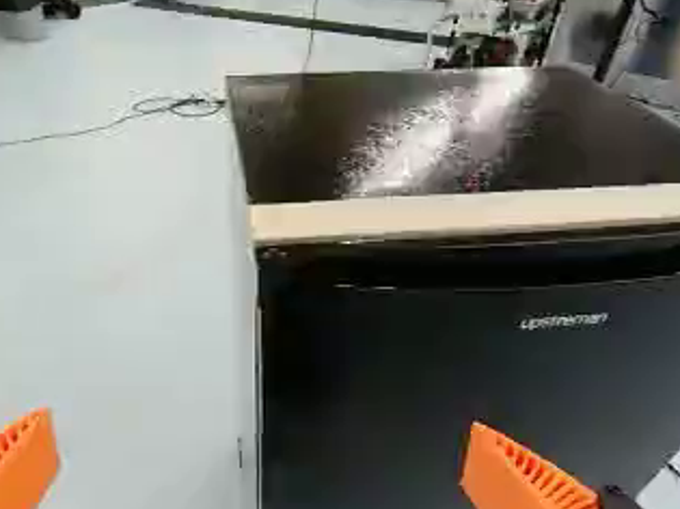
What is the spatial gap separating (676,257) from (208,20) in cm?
494.0

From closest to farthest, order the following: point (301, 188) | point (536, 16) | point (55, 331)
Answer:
point (301, 188) → point (55, 331) → point (536, 16)

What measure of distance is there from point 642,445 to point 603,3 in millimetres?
3229

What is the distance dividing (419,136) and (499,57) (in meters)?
2.677

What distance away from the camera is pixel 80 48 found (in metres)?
3.775

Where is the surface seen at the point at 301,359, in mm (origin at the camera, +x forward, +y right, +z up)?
(391, -30, -82)

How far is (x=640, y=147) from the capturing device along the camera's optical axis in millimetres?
554

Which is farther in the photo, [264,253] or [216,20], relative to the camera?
[216,20]

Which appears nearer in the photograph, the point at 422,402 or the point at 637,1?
the point at 422,402

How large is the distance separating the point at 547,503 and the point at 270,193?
12.96 inches

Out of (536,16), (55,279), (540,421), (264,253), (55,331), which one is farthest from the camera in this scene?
(536,16)

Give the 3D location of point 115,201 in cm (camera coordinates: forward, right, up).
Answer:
(197.1, -88.3, 20.7)

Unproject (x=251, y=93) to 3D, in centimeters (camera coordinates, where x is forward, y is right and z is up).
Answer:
(61.6, -10.4, 18.4)

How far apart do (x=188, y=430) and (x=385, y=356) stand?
87.9 cm

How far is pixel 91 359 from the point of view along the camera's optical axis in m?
1.277

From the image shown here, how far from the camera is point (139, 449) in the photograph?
3.492ft

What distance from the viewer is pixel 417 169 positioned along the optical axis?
1.570 ft

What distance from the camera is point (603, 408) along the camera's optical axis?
511 millimetres

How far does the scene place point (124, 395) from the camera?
3.895ft

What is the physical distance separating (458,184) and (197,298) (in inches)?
47.55

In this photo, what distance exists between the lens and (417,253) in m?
0.381

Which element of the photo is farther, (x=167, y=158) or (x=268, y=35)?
(x=268, y=35)

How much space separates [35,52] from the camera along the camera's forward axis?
361.8cm
